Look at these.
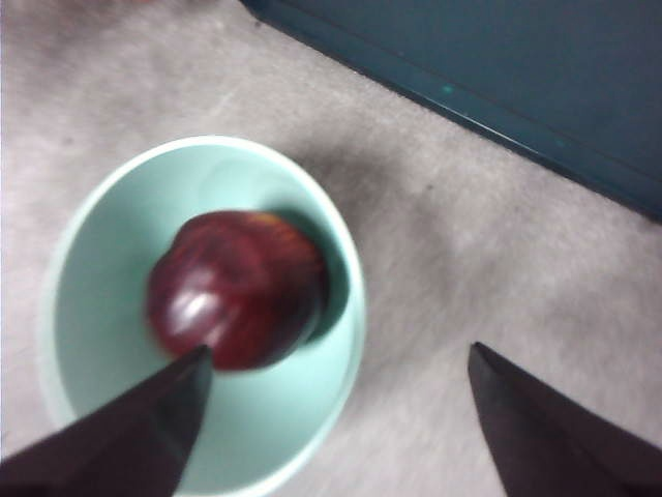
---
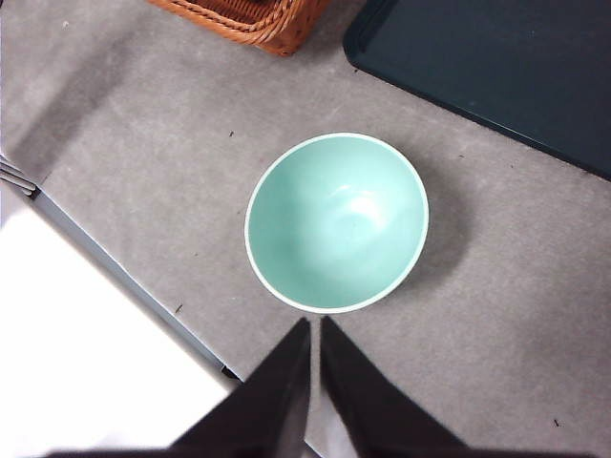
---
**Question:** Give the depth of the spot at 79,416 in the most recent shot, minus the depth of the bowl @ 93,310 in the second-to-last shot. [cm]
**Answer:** 16.1 centimetres

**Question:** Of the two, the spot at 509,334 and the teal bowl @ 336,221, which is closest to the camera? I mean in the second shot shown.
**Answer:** the spot at 509,334

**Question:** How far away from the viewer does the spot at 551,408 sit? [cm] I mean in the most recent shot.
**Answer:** 25.3 centimetres

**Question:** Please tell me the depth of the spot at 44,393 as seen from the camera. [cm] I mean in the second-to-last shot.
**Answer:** 23.6 centimetres

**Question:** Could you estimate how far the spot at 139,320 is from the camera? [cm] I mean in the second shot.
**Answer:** 36.0 centimetres

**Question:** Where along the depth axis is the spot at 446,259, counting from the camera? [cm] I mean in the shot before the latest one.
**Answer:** 18.8 centimetres

